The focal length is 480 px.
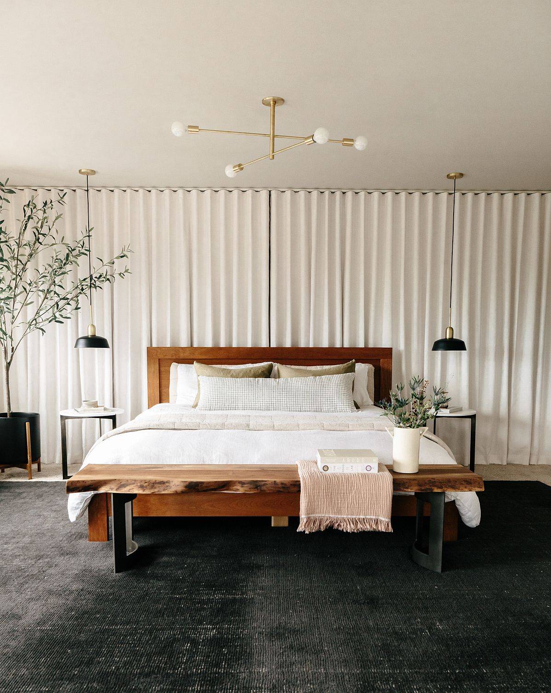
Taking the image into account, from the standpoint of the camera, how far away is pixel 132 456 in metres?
2.62

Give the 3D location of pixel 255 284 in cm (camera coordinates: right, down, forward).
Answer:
(-19, -59, 460)

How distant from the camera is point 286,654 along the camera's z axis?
1.79 m

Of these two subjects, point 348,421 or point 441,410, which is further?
point 441,410

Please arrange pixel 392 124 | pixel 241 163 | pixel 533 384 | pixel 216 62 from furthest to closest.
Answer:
pixel 533 384 > pixel 241 163 > pixel 392 124 > pixel 216 62

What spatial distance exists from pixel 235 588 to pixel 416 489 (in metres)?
0.97

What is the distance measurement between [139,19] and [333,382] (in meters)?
2.71

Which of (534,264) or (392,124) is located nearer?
(392,124)

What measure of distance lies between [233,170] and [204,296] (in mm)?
1977

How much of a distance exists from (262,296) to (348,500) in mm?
2664

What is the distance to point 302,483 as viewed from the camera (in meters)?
2.24

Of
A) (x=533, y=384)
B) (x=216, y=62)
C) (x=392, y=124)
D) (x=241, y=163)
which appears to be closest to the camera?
(x=216, y=62)

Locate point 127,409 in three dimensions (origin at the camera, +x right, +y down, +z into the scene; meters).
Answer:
(-1.38, 0.59, 4.54)

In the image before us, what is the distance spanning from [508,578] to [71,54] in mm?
3297

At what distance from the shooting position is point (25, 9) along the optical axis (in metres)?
1.96

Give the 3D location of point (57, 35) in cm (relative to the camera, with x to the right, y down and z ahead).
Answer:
(-97, -138, 215)

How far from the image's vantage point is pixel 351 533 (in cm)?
286

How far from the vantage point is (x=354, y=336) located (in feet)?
15.2

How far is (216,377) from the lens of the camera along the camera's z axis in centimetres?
398

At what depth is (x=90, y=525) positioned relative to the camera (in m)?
2.71

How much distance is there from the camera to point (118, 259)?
4488 mm

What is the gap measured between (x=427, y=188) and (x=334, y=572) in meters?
3.51

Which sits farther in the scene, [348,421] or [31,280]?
[31,280]
